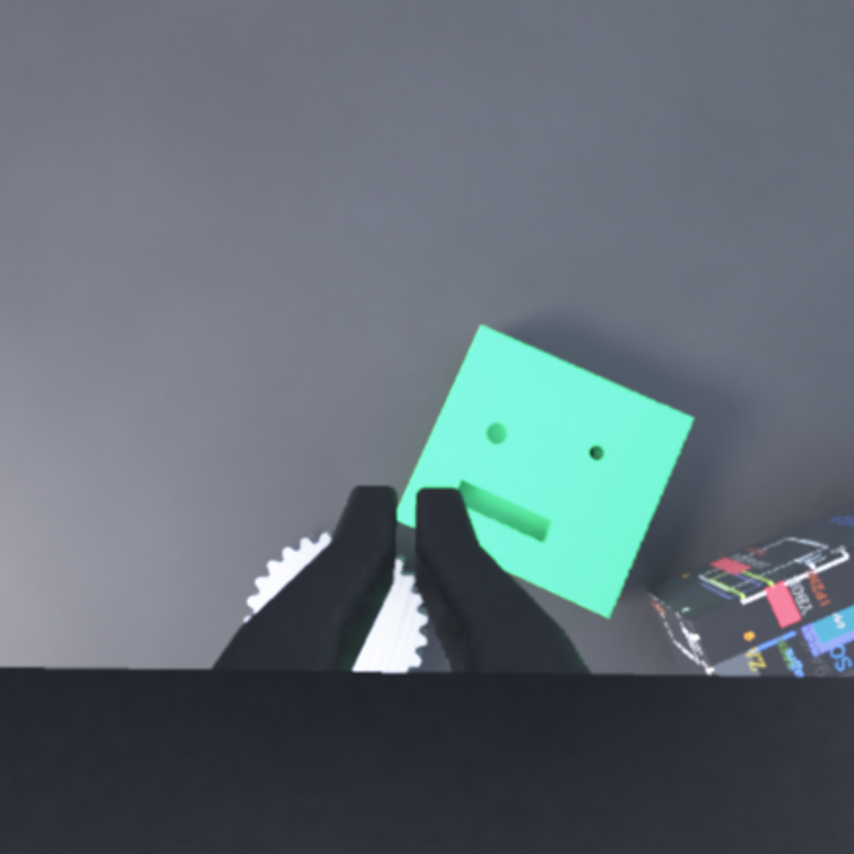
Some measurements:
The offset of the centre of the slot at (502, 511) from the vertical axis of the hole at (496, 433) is 2.0 cm.
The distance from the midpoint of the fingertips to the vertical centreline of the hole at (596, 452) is 4.7 cm.
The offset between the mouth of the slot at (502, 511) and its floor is 0.5 cm.
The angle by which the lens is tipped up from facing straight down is 4°.
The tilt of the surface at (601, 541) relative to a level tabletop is 0°.
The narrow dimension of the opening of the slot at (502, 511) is 0.6 cm.
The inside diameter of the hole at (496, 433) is 0.6 cm.
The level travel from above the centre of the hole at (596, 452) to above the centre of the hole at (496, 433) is 2.7 cm.
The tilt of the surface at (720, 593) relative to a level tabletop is 89°.
